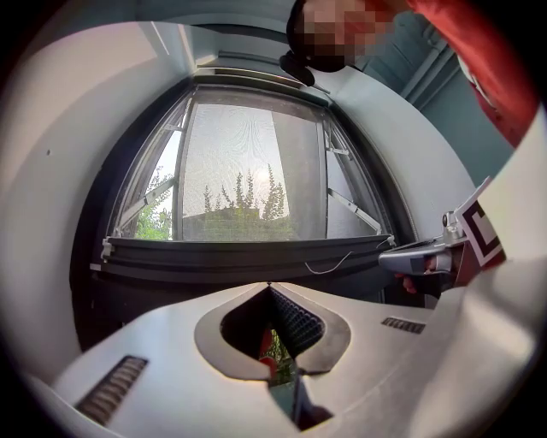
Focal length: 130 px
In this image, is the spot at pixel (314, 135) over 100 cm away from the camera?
no
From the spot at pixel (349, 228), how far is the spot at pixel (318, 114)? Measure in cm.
63.1
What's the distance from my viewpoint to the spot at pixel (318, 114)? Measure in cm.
57.7
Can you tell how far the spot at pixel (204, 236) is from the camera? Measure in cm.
49.7
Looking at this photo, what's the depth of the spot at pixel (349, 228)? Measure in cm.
54.5
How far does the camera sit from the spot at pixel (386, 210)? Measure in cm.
32.2
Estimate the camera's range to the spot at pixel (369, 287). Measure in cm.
22.8
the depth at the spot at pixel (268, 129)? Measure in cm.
56.1
